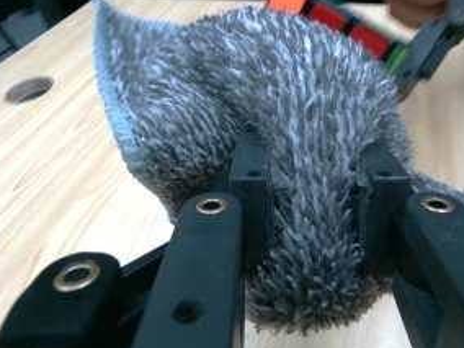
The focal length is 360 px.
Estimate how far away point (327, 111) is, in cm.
9.4
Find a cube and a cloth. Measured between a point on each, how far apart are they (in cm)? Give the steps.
Cube: at (327, 13), depth ≈ 17.6 cm
Cloth: at (286, 128), depth ≈ 9.3 cm
Gap across the image ≈ 6.8 cm
Depth gap = 17.6 − 9.3 = 8.3 cm
Distance = √(gap across the image² + depth gap²) = √(6.8² + 8.3²) = 10.7 cm
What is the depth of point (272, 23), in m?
0.10
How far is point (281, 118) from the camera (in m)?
0.09
